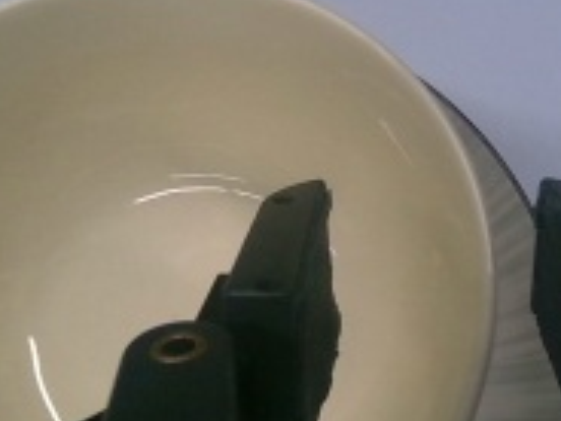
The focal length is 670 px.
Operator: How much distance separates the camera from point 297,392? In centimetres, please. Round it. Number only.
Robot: 7
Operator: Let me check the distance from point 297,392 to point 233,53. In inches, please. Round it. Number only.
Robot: 3
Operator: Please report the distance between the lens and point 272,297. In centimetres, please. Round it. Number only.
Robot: 7
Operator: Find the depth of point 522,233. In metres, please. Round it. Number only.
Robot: 0.15
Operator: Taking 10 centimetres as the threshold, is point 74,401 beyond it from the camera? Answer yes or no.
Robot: Yes.
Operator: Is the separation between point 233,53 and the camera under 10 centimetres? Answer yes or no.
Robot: No.
